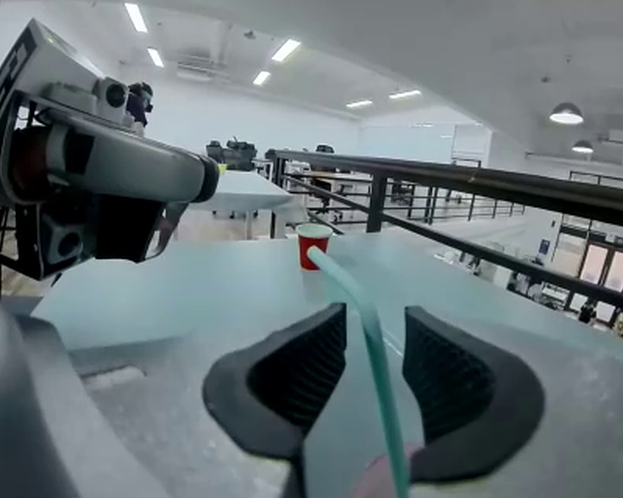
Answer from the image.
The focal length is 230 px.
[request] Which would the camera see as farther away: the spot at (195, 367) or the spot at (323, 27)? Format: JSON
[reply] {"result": "spot at (323, 27)"}
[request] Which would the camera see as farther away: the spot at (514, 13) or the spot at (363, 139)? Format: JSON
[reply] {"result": "spot at (363, 139)"}
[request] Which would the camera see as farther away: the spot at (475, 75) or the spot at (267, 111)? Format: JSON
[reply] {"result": "spot at (267, 111)"}
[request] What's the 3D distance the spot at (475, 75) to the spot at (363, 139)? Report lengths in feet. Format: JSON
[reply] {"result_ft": 13.7}
